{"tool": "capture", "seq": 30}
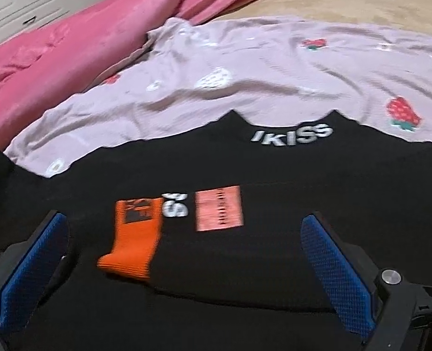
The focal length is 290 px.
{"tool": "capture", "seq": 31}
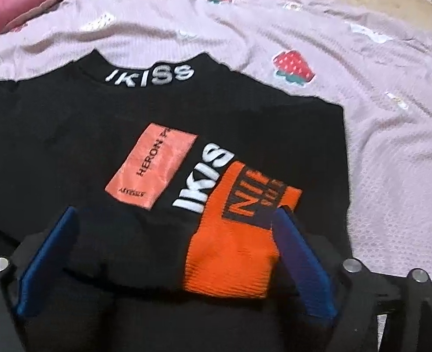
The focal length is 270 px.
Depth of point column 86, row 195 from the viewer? That's 171 millimetres.
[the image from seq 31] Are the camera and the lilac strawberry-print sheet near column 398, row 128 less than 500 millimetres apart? Yes
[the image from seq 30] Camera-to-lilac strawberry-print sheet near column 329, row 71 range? About 427 millimetres.
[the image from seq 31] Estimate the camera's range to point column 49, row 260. The depth is 76 millimetres.
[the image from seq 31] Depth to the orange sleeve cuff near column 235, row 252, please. The depth is 146 millimetres.
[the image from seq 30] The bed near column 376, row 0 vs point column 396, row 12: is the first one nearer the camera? No
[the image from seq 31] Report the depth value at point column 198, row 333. It's 131 millimetres away.
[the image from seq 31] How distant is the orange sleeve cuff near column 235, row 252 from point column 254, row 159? 73 millimetres
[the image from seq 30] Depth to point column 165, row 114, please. About 407 millimetres from the camera.
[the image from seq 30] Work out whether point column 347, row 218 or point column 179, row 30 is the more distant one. Farther: point column 179, row 30
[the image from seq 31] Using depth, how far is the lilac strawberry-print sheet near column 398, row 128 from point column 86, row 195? 297 millimetres or so.
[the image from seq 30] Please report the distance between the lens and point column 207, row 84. I'd say 444 millimetres.
